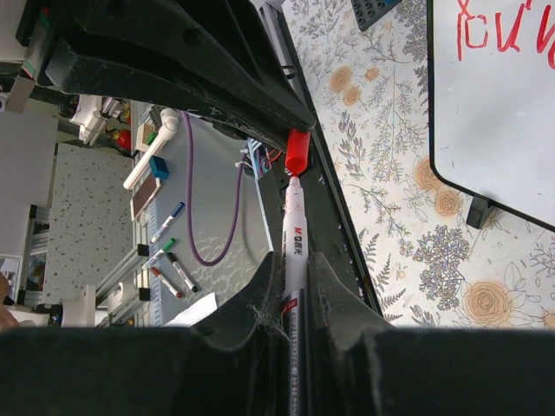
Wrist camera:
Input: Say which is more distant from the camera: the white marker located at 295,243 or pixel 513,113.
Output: pixel 513,113
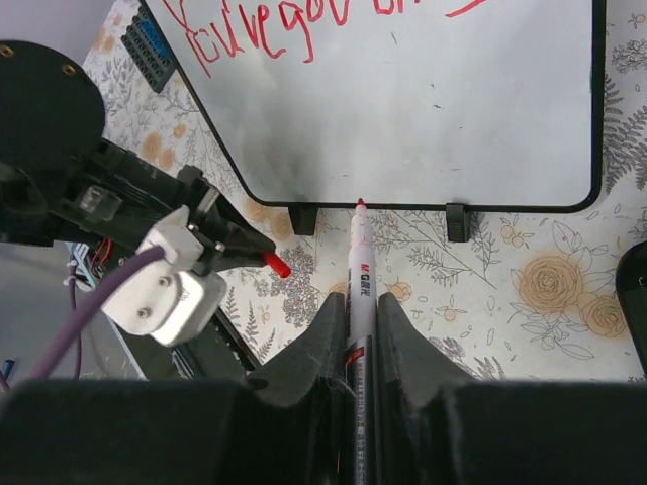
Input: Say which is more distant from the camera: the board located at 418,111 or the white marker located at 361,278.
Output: board
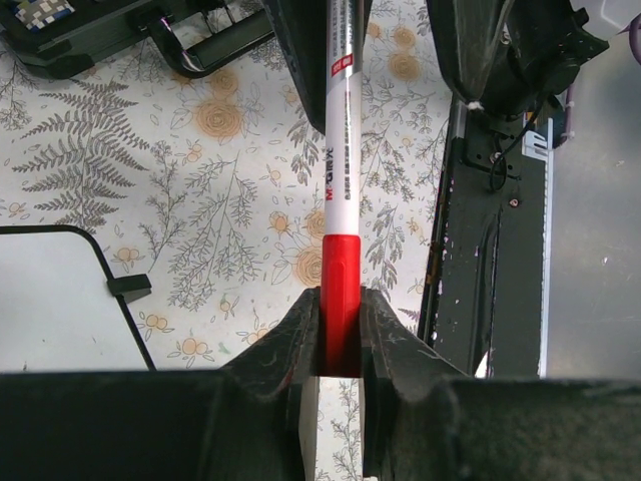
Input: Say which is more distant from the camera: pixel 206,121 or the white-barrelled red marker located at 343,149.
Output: pixel 206,121
